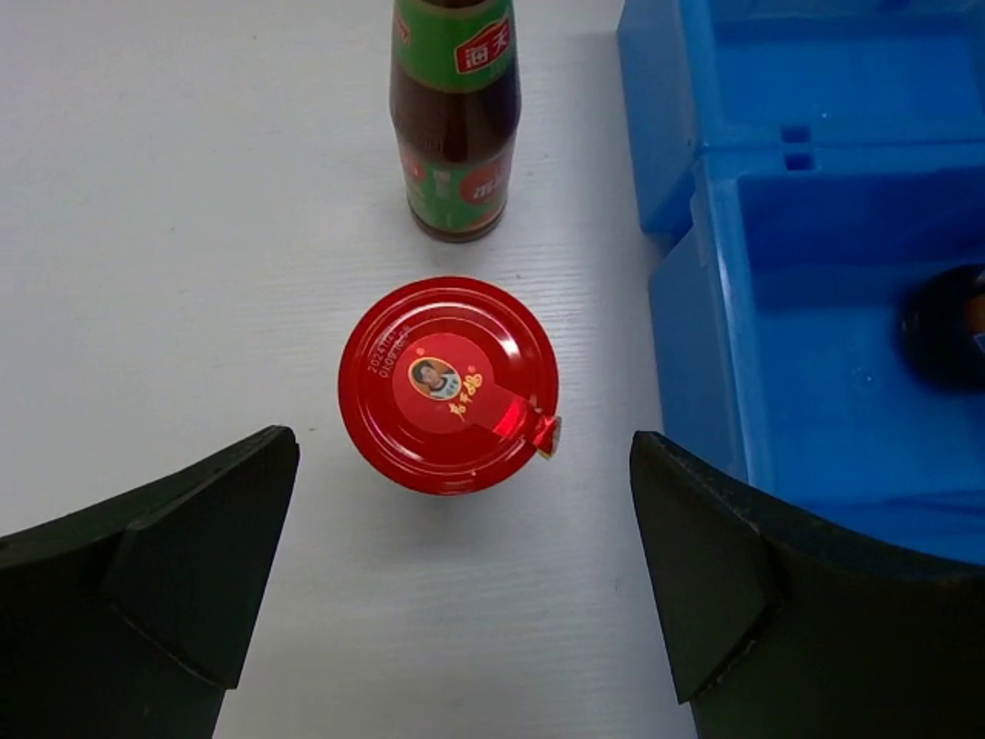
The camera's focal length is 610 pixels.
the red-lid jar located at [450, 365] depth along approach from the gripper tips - 3.4 cm.
